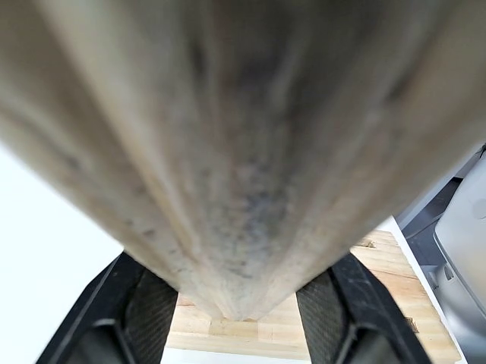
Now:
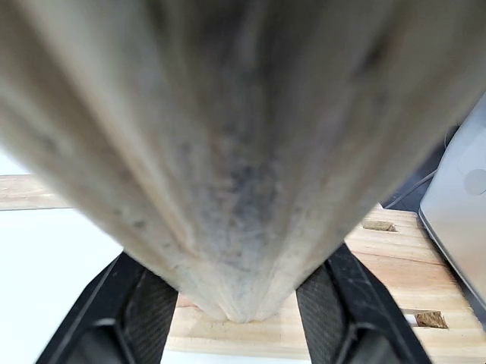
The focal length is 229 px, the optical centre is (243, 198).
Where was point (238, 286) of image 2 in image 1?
moved
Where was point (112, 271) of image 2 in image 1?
on the gripper
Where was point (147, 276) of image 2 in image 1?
on the gripper
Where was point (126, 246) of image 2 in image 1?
on the gripper
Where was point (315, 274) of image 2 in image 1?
on the gripper
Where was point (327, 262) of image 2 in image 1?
on the gripper
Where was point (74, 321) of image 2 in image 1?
on the gripper
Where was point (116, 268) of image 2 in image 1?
on the gripper
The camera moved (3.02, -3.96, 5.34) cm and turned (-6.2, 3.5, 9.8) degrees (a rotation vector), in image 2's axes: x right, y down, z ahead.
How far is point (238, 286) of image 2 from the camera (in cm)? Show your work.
Same point in image 1: it moved, so can't triangulate
Estimated depth ≈ 6.8 cm
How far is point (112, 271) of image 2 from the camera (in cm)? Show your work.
Same point in image 1: it moves with the camera, so can't triangulate
Estimated depth ≈ 6.2 cm
